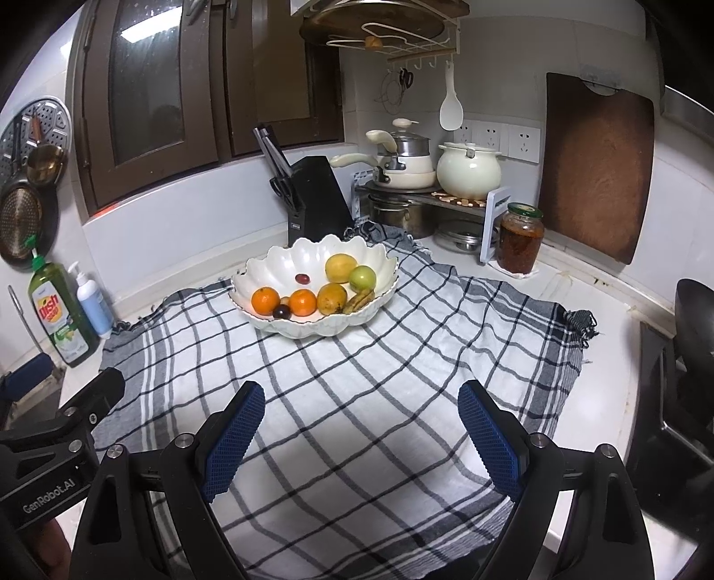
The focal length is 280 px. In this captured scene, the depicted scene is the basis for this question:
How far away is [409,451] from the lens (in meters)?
0.259

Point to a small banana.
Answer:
[358,300]

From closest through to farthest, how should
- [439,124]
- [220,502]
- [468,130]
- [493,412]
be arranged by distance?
[493,412], [220,502], [468,130], [439,124]

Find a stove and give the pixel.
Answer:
(683, 379)

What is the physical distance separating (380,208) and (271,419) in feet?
1.869

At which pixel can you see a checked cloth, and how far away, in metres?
(357,379), 0.345 metres

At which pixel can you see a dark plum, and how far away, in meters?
[281, 311], 0.428 meters

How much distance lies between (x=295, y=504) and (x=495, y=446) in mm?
230

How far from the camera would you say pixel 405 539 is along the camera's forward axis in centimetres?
18.3

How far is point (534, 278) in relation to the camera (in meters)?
0.535

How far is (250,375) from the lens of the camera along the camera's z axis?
355mm

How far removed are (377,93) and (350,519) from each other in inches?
38.16

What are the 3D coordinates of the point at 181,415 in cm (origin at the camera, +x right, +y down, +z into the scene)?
(-24.1, 14.5, 29.2)

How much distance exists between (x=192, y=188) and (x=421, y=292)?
556mm

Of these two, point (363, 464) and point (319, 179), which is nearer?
point (363, 464)

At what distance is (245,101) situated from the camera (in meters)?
0.522

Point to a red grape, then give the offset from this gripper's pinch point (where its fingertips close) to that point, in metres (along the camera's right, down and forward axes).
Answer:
(302,279), offset (-0.114, -0.090, 0.396)

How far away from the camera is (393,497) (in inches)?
8.63

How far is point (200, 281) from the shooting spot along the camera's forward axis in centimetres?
59.4

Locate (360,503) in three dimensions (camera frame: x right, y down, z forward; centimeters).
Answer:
(-0.1, 18.8, 21.6)

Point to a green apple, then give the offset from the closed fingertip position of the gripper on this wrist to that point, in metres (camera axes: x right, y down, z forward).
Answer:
(363,278), offset (0.002, -0.085, 0.331)

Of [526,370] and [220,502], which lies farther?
[526,370]

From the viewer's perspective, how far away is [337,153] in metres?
0.710
